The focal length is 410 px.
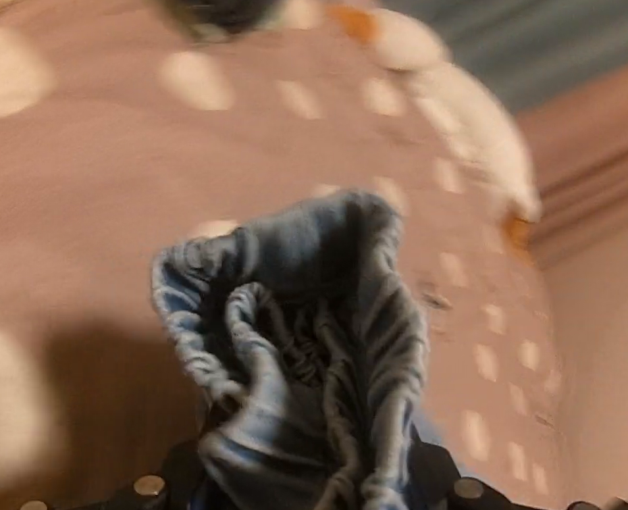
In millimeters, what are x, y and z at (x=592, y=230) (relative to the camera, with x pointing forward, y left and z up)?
(1577, -1301, 158)

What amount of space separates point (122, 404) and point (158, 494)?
0.348 feet

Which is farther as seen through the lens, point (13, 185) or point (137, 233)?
point (137, 233)

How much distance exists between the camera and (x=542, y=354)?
0.938 m

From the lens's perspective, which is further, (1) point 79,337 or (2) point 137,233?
(2) point 137,233

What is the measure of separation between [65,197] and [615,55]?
5.728 ft

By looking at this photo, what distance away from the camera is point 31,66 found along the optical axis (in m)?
0.192

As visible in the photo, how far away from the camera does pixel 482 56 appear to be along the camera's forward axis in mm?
1236

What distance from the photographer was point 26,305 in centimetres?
14.4

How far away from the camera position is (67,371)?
14.7 cm

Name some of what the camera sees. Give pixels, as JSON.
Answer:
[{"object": "bunched elastic waistband", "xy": [314, 372]}]

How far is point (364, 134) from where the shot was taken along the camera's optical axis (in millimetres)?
608

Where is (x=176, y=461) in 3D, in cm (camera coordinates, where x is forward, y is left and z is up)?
(8.5, 3.4, -4.9)

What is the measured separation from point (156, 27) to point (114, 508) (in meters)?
0.384

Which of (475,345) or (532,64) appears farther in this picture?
(532,64)

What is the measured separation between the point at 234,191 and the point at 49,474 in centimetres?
23.4

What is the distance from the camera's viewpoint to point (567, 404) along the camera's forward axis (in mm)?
1231

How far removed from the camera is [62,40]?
217mm
